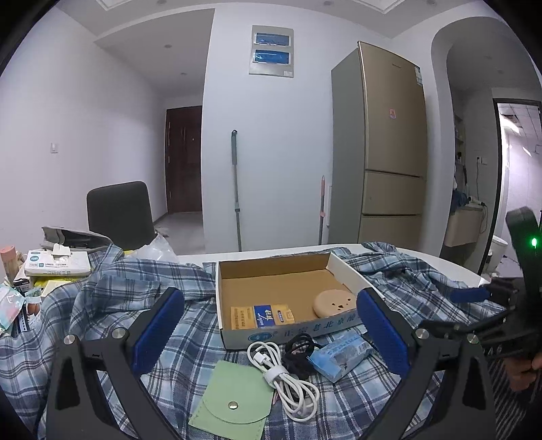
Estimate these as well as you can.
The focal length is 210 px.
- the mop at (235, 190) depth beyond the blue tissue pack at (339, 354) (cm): 123
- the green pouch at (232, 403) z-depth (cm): 15
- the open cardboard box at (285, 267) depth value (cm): 42
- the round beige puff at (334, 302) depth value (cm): 31
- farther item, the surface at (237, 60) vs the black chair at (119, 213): surface at (237, 60)
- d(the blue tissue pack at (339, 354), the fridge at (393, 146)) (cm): 118
